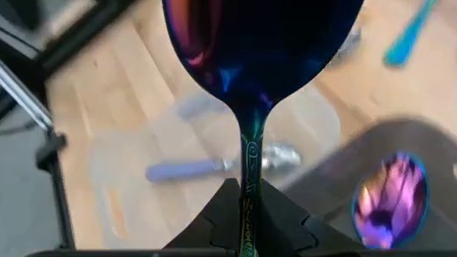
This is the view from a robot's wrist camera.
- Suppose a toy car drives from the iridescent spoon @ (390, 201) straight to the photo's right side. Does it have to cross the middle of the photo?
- no
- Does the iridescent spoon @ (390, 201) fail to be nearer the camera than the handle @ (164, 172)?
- no
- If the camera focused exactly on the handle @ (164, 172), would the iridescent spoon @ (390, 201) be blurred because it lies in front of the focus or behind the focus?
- in front of the focus
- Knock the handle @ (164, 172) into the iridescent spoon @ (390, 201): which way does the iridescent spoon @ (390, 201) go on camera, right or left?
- right
